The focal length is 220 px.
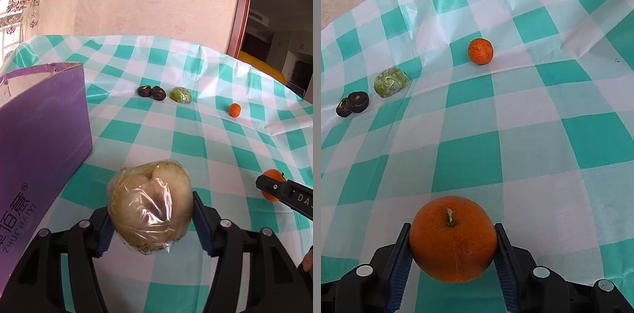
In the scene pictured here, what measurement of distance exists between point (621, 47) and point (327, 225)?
37.8 centimetres

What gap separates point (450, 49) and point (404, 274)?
34.6 cm

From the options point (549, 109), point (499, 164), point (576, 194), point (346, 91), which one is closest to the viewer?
point (576, 194)

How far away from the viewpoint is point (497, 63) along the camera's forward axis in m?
0.287

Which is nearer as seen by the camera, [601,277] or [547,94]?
[601,277]

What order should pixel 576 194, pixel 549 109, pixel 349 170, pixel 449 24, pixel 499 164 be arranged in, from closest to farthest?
pixel 576 194
pixel 499 164
pixel 549 109
pixel 349 170
pixel 449 24

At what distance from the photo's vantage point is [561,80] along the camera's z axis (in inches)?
8.88

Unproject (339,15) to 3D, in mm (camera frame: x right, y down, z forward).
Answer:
(-522, -590, 625)

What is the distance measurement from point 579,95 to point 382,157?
0.706ft

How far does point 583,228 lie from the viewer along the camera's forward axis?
120 millimetres

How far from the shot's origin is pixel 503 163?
172mm

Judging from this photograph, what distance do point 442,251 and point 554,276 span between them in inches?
1.91

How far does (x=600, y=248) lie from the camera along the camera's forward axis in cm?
10.9

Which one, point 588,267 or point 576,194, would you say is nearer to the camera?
point 588,267

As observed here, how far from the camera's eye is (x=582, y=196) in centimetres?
13.4

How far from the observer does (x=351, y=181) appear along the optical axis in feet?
0.695

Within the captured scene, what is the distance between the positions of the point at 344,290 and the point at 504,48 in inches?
13.13

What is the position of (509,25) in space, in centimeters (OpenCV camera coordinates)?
(5.4, -20.4, 30.1)

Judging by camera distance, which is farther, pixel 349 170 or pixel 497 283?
pixel 349 170

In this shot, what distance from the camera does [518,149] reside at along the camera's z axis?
0.177 m

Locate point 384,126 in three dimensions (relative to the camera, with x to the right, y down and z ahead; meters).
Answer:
(-0.117, -0.040, 0.264)

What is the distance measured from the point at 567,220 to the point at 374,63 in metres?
0.410

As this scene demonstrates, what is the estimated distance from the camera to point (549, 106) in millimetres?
202
